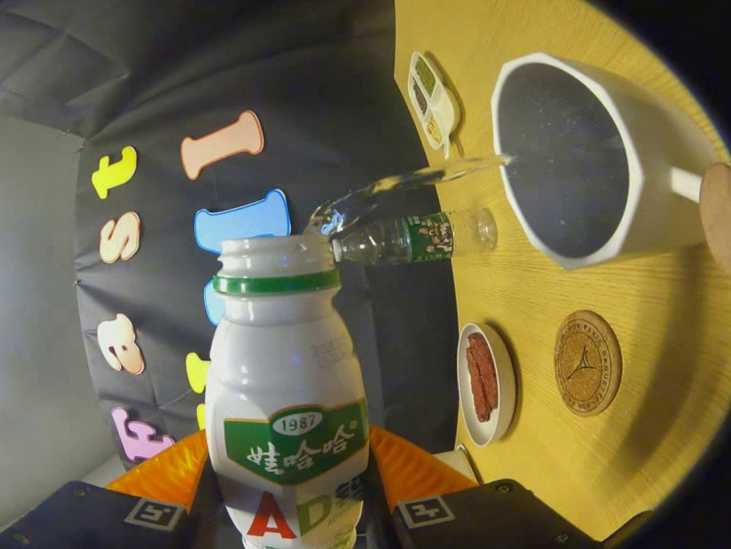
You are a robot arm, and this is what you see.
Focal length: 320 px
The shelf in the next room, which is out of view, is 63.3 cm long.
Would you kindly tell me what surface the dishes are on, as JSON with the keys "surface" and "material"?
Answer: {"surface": "table", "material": "wood"}
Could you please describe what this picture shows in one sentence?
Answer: A gripper with orange fingers holds a white bottle with a green label as clear liquid streams between it and a white mug, with dishes, a clear bottle and a round cork-like coaster on a wooden table and colourful letters on a dark backdrop.
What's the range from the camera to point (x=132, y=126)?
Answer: 73.7 centimetres
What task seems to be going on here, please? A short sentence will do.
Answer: Liquid is being poured from the bottle into a mug.
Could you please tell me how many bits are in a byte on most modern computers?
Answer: A byte has eight bits on most modern computers.
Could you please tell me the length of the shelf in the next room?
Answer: 63.3 cm
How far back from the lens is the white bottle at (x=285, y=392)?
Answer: 7.7 centimetres
